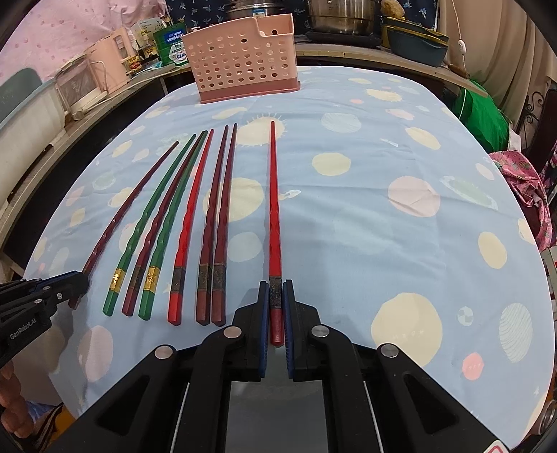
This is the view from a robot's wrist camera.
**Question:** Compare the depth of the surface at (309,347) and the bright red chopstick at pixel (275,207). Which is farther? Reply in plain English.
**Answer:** The bright red chopstick at pixel (275,207) is further.

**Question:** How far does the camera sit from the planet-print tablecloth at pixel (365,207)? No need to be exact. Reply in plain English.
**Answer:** It's about 16 centimeters away.

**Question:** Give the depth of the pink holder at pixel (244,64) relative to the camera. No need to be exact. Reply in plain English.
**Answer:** Roughly 30 centimeters from the viewpoint.

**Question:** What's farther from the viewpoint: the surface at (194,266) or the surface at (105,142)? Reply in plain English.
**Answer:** It's the surface at (105,142).

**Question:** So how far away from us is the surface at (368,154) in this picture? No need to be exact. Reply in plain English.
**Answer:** It's roughly 20 centimeters from the lens.

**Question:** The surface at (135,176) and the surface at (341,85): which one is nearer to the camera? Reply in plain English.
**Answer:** The surface at (135,176) is closer to the camera.

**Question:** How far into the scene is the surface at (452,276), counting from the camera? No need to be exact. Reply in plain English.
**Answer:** Looks like 12 centimeters.

